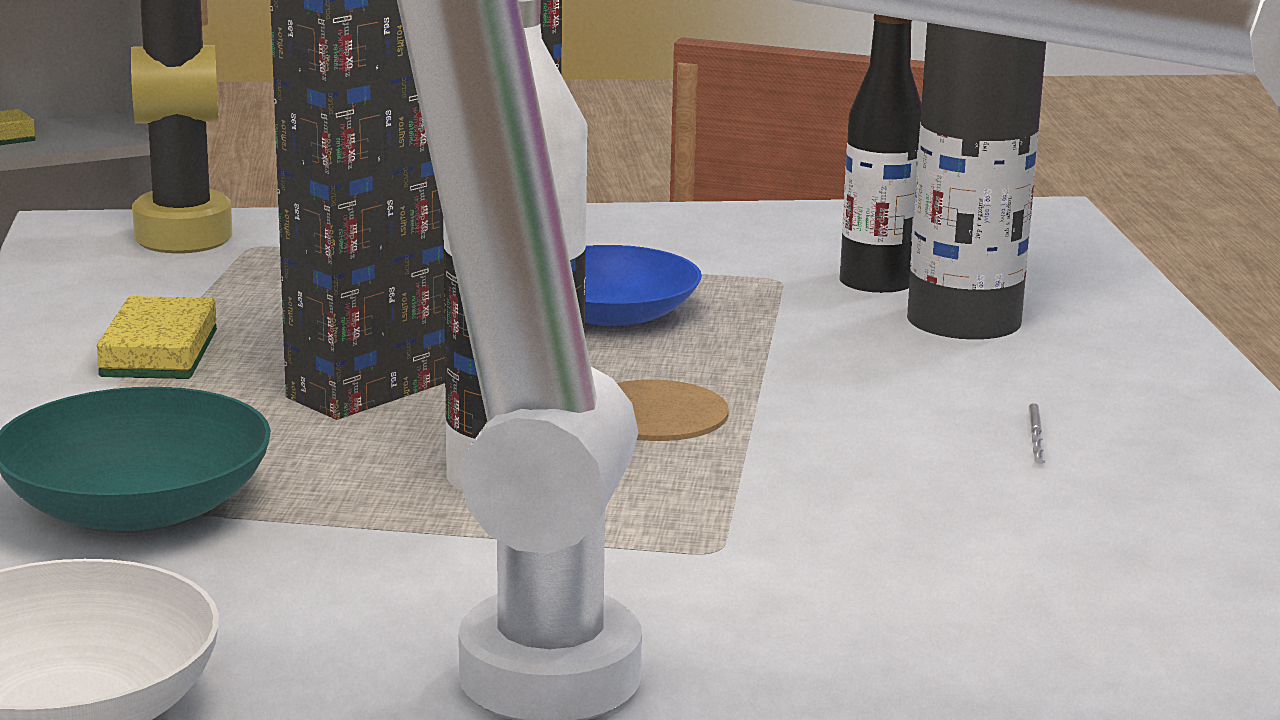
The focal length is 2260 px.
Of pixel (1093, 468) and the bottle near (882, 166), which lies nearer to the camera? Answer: pixel (1093, 468)
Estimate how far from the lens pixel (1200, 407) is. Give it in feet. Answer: 5.2
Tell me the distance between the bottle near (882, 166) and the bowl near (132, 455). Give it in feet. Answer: 2.1
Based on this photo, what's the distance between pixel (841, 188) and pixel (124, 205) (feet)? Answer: 3.9
